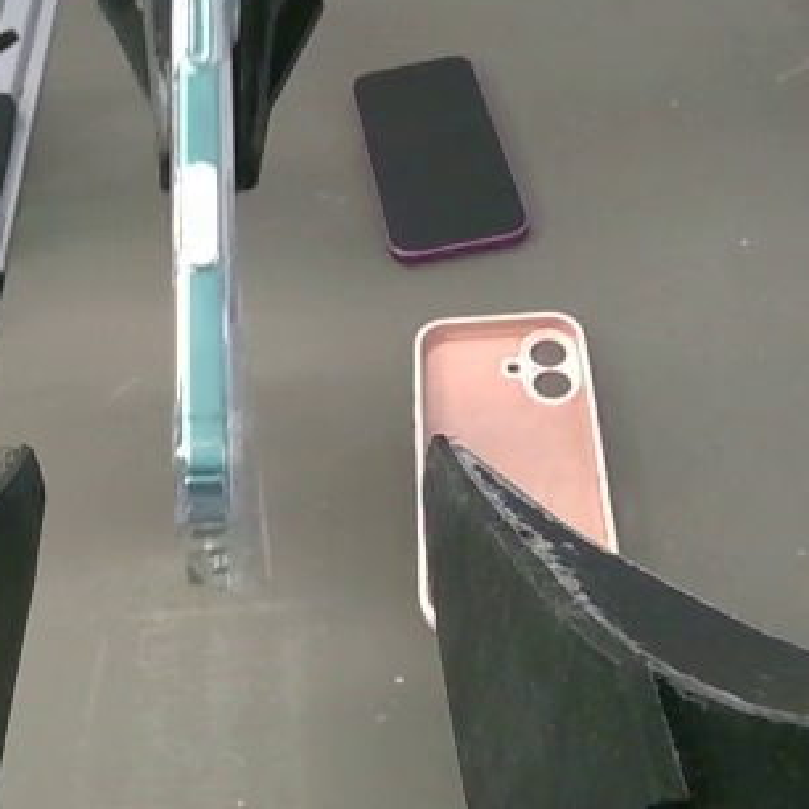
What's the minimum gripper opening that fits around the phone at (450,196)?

7 cm or so.

